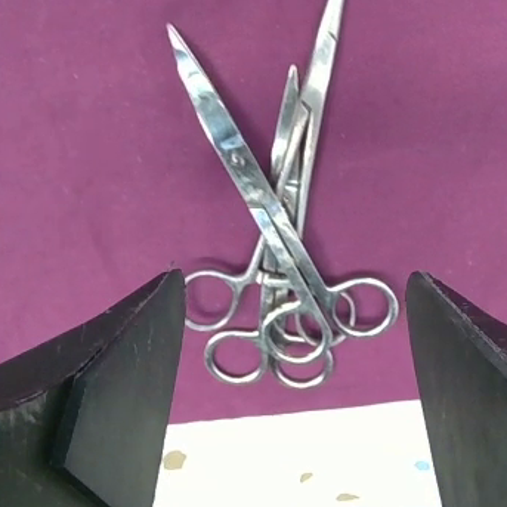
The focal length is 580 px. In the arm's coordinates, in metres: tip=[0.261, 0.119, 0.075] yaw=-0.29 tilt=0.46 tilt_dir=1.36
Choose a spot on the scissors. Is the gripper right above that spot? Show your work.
Scissors: pixel (296, 291)
Going straight down, the gripper lands at: (303, 194)
Gap right in the image ≈ -0.002 m
Gap up in the image ≈ -0.041 m
Image right, in the arm's axes = (cos(yaw), sin(yaw)) = (cos(-0.29), sin(-0.29)) = (0.958, -0.286)
Image up, in the arm's axes = (-sin(yaw), cos(yaw)) = (0.286, 0.958)
Move = gap right · image right + gap up · image up = -0.002 · (0.958, -0.286) + (-0.041) · (0.286, 0.958) = (-0.014, -0.039) m
Goal = tip + move = (0.261, 0.119) + (-0.014, -0.039) = (0.247, 0.080) m
Distance to move = √((-0.014)² + (-0.039)²) = 0.041 m
Lined up (within 0.02 m)? 0.041 ≥ 0.02, so no
